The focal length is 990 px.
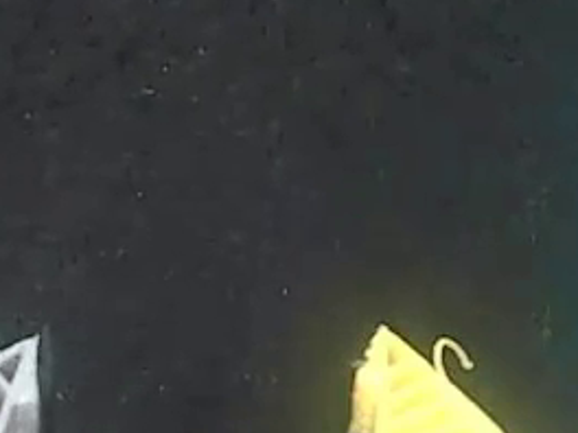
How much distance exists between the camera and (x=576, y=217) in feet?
0.70

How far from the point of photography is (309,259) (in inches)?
7.65

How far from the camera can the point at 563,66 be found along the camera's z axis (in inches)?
8.63

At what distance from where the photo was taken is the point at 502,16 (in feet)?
0.71

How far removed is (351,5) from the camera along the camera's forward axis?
0.682 ft

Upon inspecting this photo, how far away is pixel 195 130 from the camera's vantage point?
0.19 metres

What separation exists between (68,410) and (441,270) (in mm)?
78

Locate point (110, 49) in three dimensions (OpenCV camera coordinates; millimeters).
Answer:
(-35, -33, 192)

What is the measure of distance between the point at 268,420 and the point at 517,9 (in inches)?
4.00

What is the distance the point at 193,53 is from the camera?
196 millimetres

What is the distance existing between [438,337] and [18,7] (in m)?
0.10

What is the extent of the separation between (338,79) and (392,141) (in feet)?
0.05

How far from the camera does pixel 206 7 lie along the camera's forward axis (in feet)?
0.65

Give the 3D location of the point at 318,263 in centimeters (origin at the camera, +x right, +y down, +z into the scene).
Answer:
(0.6, 0.9, 19.5)

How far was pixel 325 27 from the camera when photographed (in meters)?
0.20

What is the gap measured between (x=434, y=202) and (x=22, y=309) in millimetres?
84

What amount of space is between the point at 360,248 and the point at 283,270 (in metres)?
0.02

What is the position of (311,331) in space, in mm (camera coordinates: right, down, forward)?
(4, 22, 192)
